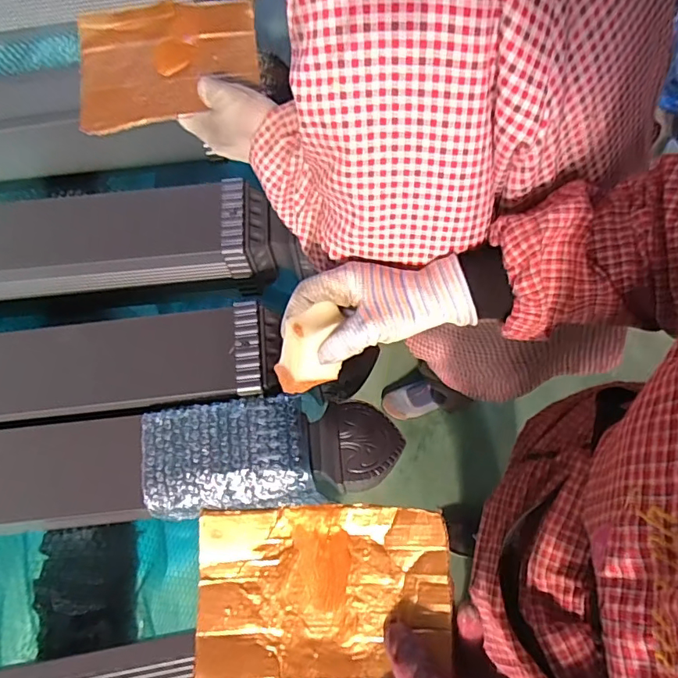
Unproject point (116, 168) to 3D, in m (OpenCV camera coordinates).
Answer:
(-0.317, -0.236, 0.753)

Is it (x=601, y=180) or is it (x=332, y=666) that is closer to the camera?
(x=332, y=666)

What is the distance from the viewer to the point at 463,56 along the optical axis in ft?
1.017

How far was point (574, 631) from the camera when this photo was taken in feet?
0.964

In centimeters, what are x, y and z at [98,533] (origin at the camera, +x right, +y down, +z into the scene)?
(-28.1, 23.0, 56.0)

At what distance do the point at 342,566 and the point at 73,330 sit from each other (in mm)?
412

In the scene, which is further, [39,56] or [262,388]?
[39,56]

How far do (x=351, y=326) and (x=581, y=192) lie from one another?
0.607 feet

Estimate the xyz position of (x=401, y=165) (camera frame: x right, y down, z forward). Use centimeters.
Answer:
(4.2, -11.3, 35.1)

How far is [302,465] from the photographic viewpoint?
476 millimetres

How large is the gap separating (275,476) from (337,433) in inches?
3.15

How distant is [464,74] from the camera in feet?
1.037

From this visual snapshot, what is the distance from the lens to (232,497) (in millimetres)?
480

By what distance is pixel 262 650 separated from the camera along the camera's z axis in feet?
1.002

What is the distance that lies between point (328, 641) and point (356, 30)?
0.375m

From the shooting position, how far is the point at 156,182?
79.4 centimetres

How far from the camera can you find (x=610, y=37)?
344 mm

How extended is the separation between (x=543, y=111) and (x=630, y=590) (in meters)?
0.290

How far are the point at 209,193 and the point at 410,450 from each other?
0.828 metres

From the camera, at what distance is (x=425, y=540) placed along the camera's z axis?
316mm

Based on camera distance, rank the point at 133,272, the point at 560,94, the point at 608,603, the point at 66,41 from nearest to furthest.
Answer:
the point at 608,603 < the point at 560,94 < the point at 133,272 < the point at 66,41

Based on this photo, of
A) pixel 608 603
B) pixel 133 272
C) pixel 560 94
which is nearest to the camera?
pixel 608 603

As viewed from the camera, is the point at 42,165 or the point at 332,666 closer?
the point at 332,666
